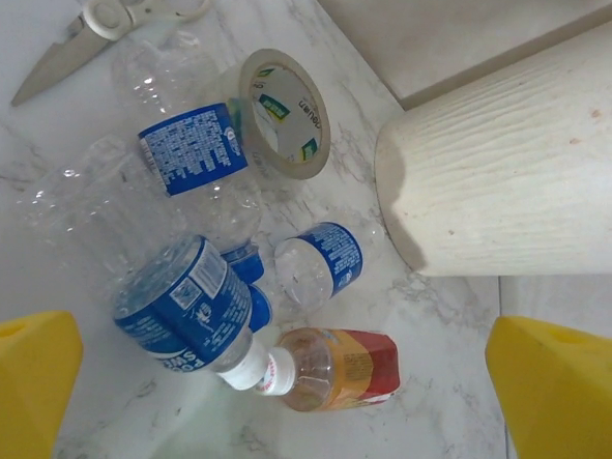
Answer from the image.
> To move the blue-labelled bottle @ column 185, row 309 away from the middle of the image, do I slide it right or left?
Left
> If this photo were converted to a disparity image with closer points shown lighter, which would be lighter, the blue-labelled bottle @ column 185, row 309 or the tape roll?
The blue-labelled bottle
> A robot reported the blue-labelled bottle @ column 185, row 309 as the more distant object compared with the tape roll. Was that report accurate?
No
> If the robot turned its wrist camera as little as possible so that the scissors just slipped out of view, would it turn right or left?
Right
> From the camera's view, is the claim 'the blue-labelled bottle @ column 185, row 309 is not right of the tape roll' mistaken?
No
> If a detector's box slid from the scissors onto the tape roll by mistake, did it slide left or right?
Right
